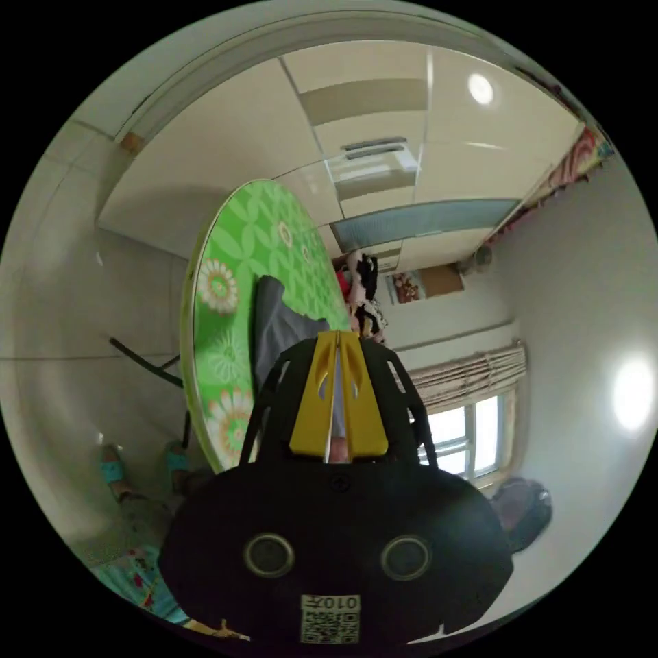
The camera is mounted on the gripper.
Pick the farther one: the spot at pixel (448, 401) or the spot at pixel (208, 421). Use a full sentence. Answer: Between the spot at pixel (448, 401) and the spot at pixel (208, 421), the object deeper in the scene is the spot at pixel (448, 401).
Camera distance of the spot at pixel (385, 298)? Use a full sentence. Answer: From where the picture was taken, the spot at pixel (385, 298) is about 9.1 feet away.
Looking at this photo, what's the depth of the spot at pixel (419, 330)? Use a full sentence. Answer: Judging by eye, the spot at pixel (419, 330) is 8.7 feet from the camera.
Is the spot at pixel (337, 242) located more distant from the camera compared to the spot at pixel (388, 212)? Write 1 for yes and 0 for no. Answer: 1
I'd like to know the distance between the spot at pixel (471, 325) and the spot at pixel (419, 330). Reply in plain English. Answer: Straight-line distance, the spot at pixel (471, 325) to the spot at pixel (419, 330): 2.8 feet.
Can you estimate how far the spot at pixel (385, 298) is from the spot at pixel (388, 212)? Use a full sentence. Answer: Going straight from the spot at pixel (388, 212) to the spot at pixel (385, 298) covers 5.7 feet.
